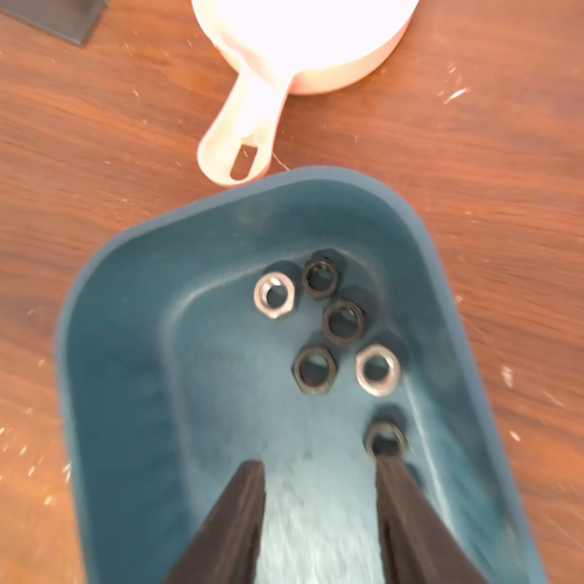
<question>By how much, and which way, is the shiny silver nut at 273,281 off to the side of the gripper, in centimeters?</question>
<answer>Left by 2.6 cm</answer>
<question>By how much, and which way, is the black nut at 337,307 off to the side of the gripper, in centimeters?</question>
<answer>Right by 1.2 cm</answer>
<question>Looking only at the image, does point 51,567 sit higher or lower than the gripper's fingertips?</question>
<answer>Lower</answer>
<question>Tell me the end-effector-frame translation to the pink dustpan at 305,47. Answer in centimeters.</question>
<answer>Left by 0.8 cm, then up by 13.0 cm, then forward by 21.3 cm</answer>
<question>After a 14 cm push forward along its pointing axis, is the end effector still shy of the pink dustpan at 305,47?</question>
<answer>Yes</answer>
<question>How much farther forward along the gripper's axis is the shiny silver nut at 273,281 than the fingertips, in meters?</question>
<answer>Roughly 0.118 m</answer>
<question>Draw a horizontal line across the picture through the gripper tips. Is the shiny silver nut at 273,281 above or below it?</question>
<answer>Above</answer>
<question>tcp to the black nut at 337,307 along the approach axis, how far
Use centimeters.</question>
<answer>Roughly 10.2 cm</answer>
